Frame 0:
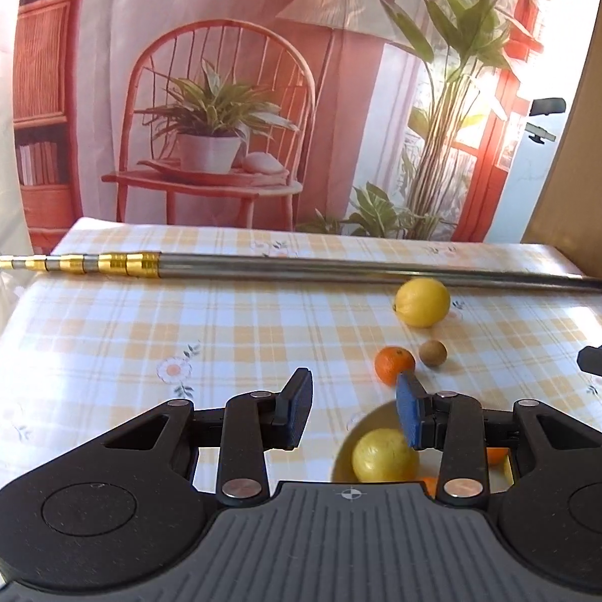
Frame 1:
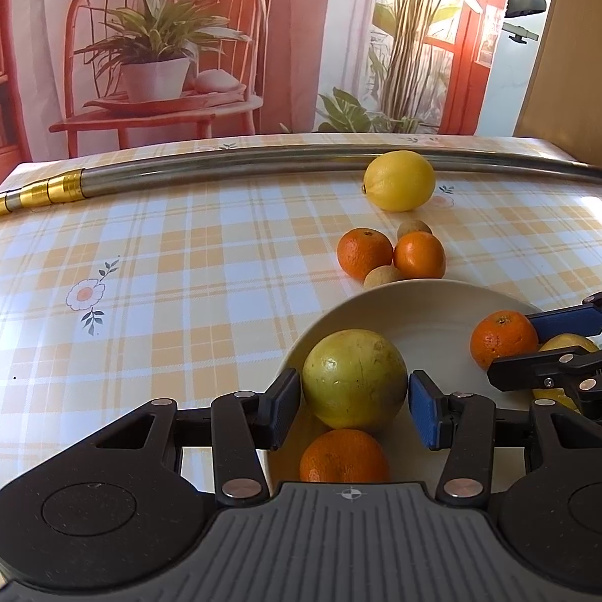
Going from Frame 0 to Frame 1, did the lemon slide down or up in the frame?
up
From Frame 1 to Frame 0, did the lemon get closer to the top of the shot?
no
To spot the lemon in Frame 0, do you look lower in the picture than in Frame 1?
yes
